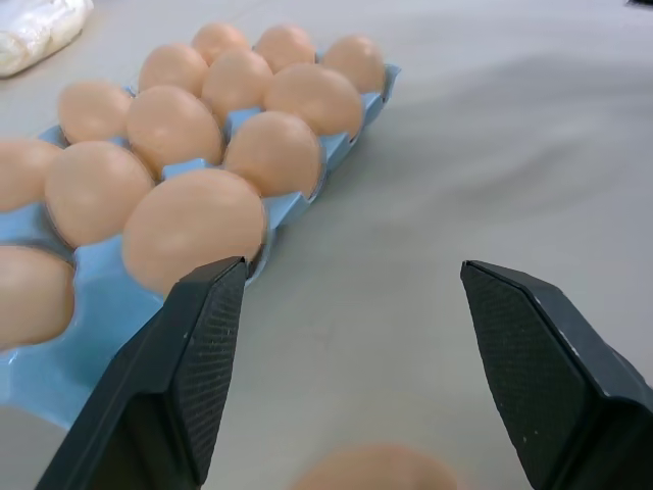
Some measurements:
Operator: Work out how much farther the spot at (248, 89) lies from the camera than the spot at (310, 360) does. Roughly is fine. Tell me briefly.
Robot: 6 cm.
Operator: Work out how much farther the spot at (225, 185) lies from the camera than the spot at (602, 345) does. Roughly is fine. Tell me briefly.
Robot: 8 cm.
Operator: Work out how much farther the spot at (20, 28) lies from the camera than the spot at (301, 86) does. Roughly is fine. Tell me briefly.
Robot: 16 cm.
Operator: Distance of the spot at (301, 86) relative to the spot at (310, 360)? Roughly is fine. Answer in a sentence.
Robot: It's about 13 cm.
